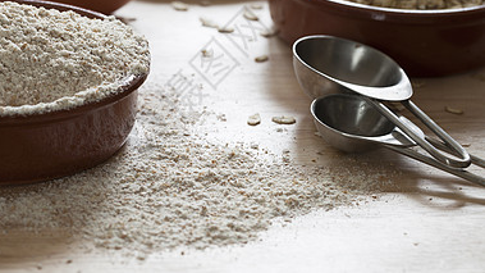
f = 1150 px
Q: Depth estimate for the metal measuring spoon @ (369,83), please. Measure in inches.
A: around 18 inches
